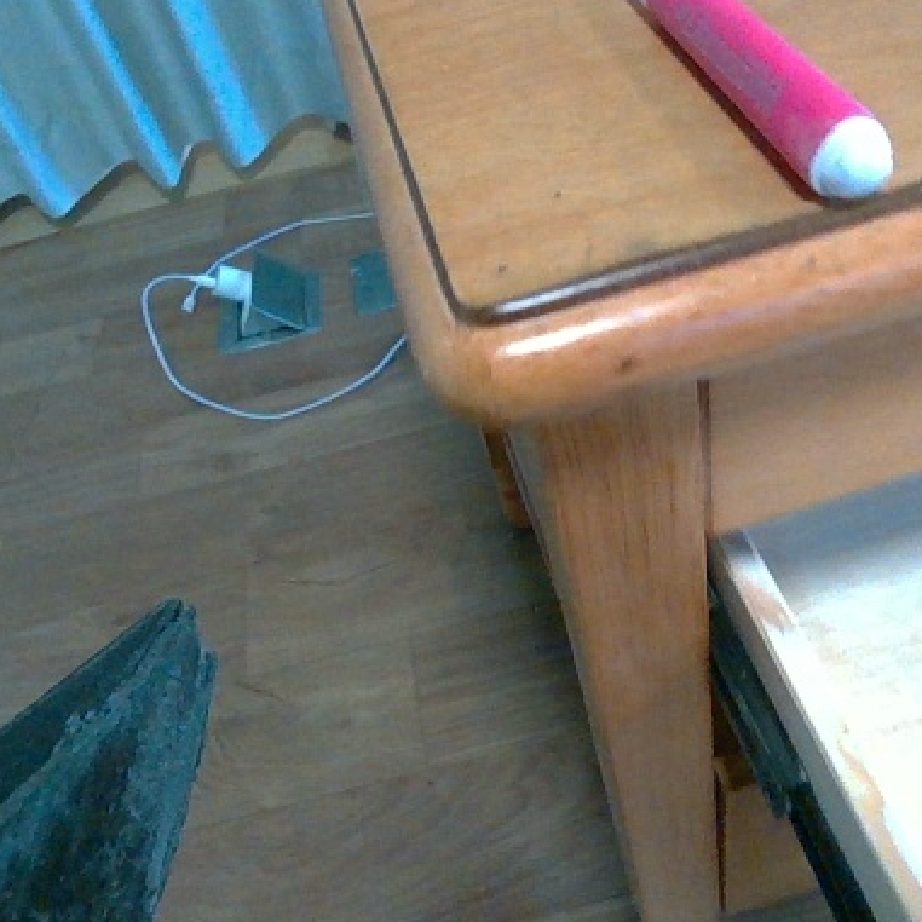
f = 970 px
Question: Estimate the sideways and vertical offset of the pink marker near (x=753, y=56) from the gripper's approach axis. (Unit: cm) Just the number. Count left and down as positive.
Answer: [-4.3, -3.8]

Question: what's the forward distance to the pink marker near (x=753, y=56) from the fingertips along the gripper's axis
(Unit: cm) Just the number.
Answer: 13.2

